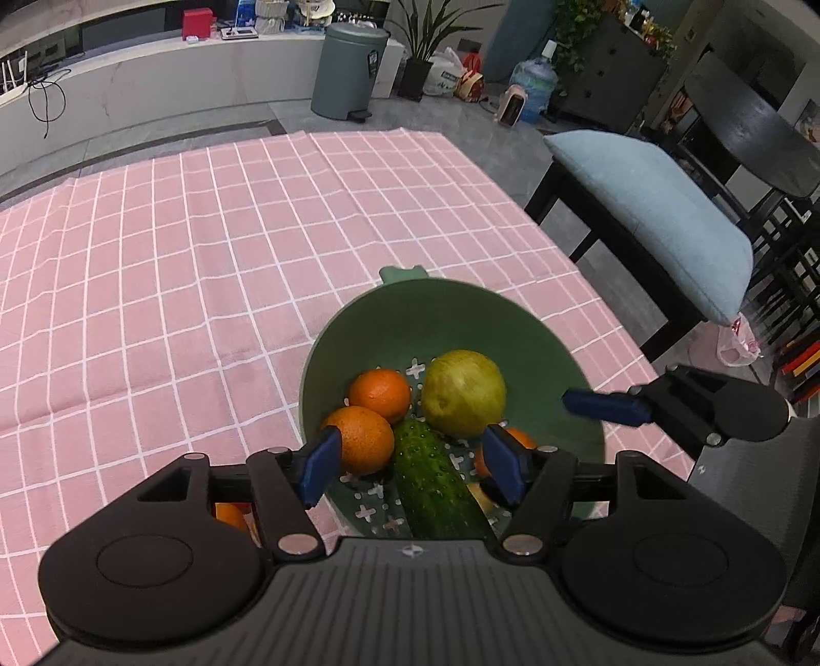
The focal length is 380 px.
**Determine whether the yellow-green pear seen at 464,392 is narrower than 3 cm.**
No.

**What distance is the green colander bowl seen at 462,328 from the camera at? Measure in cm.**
Around 28.8 cm.

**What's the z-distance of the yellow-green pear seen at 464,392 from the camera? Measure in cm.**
Around 24.3 cm.

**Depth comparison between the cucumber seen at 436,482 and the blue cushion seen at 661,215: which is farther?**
The blue cushion.

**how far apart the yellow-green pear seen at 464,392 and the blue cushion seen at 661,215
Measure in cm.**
Around 49.3 cm.

